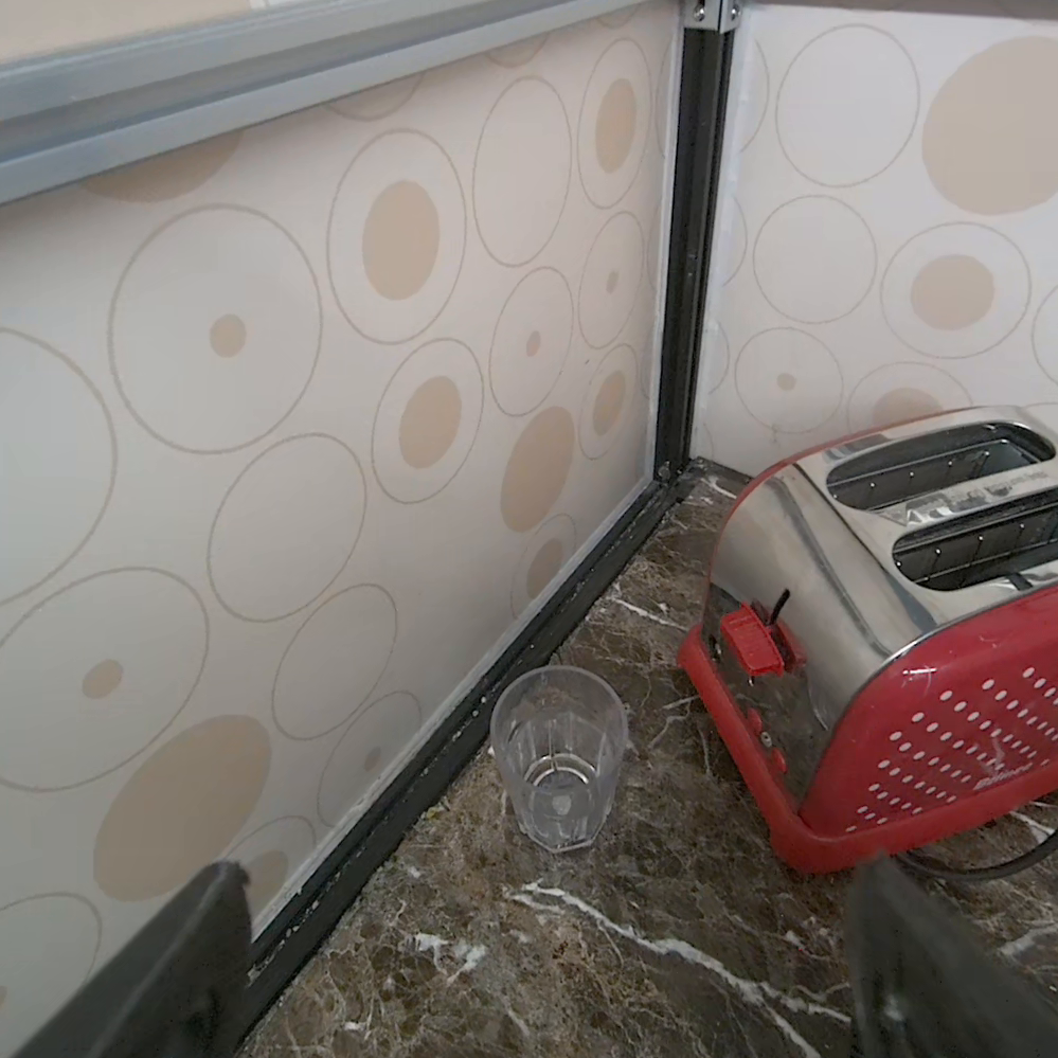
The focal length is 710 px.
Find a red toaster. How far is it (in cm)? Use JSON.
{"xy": [900, 658], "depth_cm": 35.0}
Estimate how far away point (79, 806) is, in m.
0.34
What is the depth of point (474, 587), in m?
0.57
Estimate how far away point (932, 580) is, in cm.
37.5
